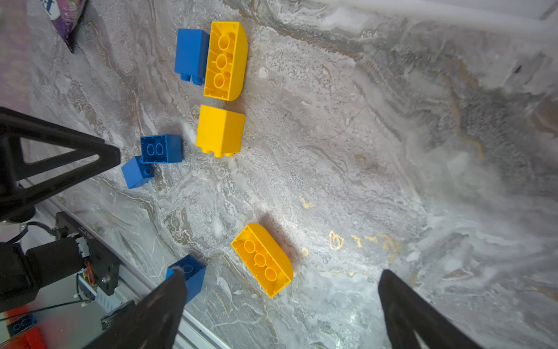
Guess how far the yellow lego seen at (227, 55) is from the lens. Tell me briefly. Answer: The yellow lego seen at (227, 55) lies at roughly 18.8 centimetres from the camera.
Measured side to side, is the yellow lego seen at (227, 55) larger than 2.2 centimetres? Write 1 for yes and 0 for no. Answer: 1
